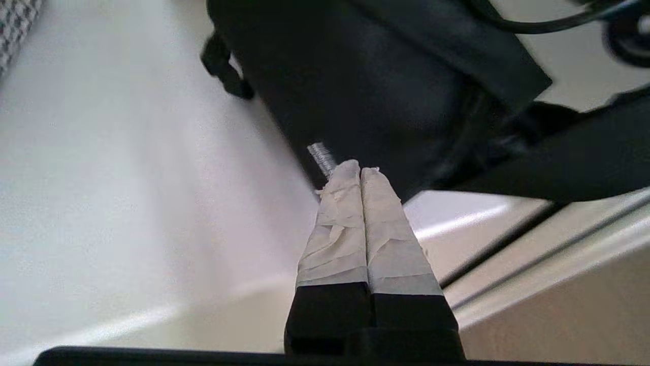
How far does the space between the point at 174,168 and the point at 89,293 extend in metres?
0.134

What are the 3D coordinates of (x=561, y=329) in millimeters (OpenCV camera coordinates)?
(734, 445, 1025)

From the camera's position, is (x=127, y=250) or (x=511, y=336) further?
(x=511, y=336)

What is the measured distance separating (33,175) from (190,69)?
18.8 cm

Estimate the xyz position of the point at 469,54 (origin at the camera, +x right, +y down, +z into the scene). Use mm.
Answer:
(95, -87, 218)

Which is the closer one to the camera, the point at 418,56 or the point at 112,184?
the point at 418,56

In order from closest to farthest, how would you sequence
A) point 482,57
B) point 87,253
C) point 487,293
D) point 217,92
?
point 482,57 < point 87,253 < point 217,92 < point 487,293

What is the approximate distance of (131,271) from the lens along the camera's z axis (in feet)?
0.954

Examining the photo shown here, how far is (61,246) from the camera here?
28.8 centimetres

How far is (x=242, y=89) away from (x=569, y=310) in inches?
49.59

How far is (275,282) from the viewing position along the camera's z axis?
318 millimetres

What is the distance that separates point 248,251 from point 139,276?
0.316 ft

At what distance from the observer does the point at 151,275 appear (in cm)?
29.3

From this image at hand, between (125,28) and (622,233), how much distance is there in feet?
2.133

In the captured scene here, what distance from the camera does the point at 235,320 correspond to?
0.293m

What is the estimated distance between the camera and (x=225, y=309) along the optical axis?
29.4 cm

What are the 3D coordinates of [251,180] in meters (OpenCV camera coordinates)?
(-0.082, -0.006, 0.359)

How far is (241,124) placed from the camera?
37.7cm

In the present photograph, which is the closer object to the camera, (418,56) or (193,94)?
(418,56)

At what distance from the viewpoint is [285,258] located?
334 mm

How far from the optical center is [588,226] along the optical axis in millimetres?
418

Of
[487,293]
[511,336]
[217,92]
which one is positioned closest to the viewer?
[217,92]

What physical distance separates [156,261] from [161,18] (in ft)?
0.963
